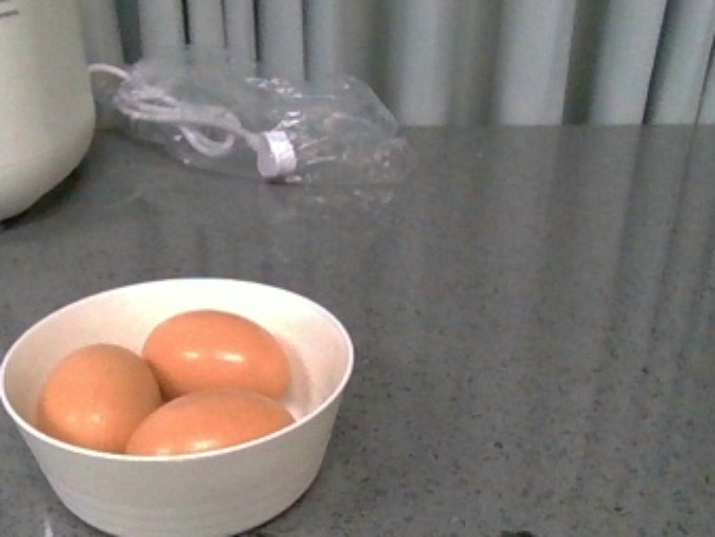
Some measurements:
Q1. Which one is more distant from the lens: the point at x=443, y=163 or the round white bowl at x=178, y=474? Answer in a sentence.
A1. The more distant is the point at x=443, y=163.

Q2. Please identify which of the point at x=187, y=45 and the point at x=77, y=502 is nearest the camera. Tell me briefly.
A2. the point at x=77, y=502

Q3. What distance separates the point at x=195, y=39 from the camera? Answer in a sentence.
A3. It's 28.0 inches away.

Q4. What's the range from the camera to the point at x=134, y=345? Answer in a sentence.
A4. I'd say 12.5 inches.

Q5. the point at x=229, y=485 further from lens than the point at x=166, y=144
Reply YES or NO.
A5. NO

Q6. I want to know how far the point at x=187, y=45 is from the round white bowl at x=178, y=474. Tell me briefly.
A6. About 21.4 inches apart.

